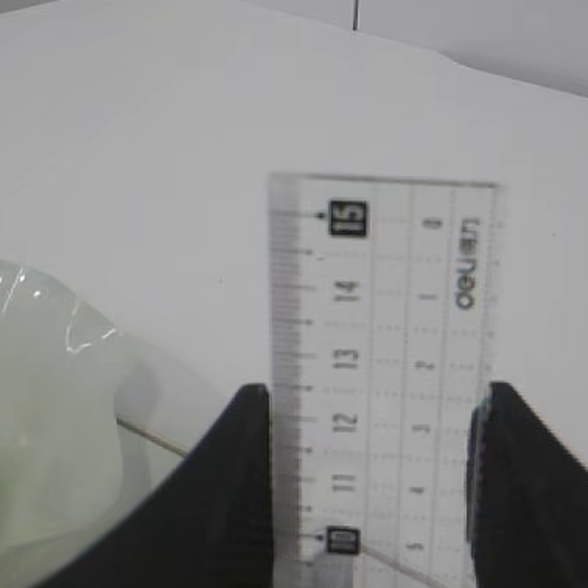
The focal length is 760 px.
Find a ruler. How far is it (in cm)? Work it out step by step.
Location: (383, 263)
Endpoints: (273, 411), (472, 411)
Size in the image = 472 - 273 = 199 px
Actual size ≈ 2.9 cm
Depth = focal length × actual size / size in the image = 760 × 2.9 / 199 = 11.1 cm
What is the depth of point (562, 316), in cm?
44.9
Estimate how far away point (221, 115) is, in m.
0.652
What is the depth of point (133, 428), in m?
0.347
